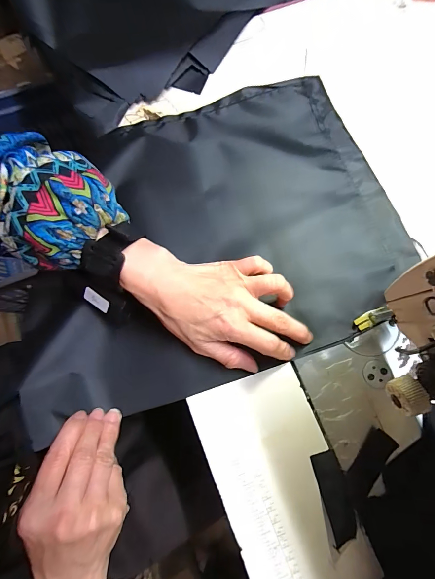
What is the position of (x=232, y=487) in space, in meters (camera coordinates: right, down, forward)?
(0.014, 0.181, 0.266)

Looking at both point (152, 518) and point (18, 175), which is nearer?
point (18, 175)

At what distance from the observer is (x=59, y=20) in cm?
53.8

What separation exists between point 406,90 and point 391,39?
0.08 metres

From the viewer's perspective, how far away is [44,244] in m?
0.24

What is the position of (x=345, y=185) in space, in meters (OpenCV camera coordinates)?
(0.143, -0.117, 0.325)

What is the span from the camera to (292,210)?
32.5 centimetres

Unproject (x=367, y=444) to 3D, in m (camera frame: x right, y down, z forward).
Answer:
(0.140, 0.146, 0.272)

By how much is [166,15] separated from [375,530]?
2.412ft

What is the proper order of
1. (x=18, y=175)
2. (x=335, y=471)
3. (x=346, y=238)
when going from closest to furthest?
(x=18, y=175)
(x=335, y=471)
(x=346, y=238)

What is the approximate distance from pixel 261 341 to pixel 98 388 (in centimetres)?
16.9

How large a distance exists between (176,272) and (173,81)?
26.4 cm

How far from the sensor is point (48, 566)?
214mm

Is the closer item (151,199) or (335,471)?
(335,471)

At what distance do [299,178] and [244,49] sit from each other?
0.22m

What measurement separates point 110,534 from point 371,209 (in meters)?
0.39

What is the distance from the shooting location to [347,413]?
278 mm

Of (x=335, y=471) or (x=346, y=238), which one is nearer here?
(x=335, y=471)

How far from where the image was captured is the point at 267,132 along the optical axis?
1.146ft

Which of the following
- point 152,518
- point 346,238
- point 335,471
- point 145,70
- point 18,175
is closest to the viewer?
point 18,175

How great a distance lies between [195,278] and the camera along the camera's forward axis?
0.886 feet

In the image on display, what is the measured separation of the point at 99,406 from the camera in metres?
0.29

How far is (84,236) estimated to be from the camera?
245mm
